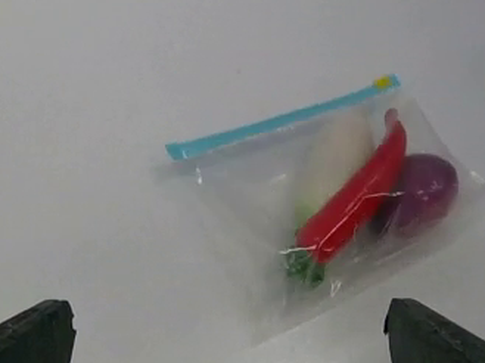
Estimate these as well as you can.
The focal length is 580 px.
<question>What is the Euclidean distance from the gripper fingertips to the white radish at (x=344, y=143)?
(A) 5.2 cm
(B) 20.7 cm
(C) 41.4 cm
(D) 10.4 cm</question>
<answer>C</answer>
<question>What is the remaining forward travel for the fingers to reach the red chili at (x=330, y=227)?
(A) 6.0 cm
(B) 37.0 cm
(C) 20.2 cm
(D) 11.0 cm</question>
<answer>C</answer>
<question>What's the approach distance from the fingertips to the purple onion at (x=426, y=188)?
(A) 18.7 cm
(B) 26.3 cm
(C) 13.3 cm</question>
<answer>B</answer>
<question>How deep is the light-blue zipper at (x=190, y=149) relative to the fingertips, in the gripper's pointing direction?
(A) 13.8 cm
(B) 30.1 cm
(C) 20.4 cm</question>
<answer>B</answer>
